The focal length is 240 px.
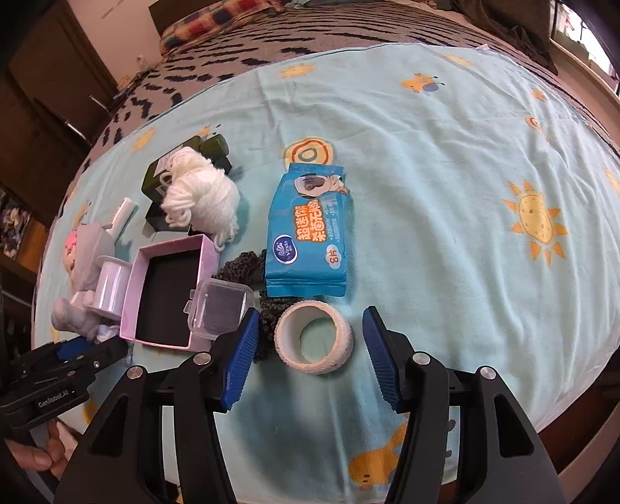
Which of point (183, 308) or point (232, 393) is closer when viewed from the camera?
point (232, 393)

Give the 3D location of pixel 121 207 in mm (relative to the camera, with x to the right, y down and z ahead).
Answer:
(-221, -55, 212)

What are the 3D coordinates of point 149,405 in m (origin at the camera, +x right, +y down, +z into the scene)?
(-0.053, 0.050, 0.054)

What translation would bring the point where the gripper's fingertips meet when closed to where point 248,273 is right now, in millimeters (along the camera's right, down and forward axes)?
(-36, -26, 4)

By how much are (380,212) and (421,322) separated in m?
0.073

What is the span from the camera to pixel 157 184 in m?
0.165

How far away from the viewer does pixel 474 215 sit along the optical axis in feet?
0.418

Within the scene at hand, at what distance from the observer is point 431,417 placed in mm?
47

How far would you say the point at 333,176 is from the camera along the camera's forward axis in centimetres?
15.0

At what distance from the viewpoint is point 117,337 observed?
0.442 ft

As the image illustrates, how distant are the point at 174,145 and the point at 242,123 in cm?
11.1

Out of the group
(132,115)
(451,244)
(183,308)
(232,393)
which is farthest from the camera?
(132,115)

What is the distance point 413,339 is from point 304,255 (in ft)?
0.236

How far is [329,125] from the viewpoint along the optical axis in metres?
0.197

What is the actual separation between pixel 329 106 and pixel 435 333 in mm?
222

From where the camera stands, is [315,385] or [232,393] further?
[315,385]

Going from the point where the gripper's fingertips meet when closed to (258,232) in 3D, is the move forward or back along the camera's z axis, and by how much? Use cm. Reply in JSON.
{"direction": "forward", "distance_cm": 3.7}

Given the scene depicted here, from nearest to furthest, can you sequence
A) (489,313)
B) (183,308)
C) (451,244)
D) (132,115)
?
(489,313) < (451,244) < (183,308) < (132,115)

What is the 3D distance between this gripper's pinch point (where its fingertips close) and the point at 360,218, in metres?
0.071

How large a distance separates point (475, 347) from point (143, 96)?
100.6 cm

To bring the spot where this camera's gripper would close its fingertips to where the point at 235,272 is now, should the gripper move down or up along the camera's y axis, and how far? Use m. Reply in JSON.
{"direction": "up", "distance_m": 0.026}

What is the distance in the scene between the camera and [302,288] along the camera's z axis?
11.7cm

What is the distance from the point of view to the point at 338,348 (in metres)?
0.096

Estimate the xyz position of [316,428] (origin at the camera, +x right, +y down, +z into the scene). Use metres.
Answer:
(0.004, 0.092, 0.102)

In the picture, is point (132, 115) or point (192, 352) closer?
point (192, 352)

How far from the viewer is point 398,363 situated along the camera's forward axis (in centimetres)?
7.4

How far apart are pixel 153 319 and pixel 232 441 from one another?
107mm
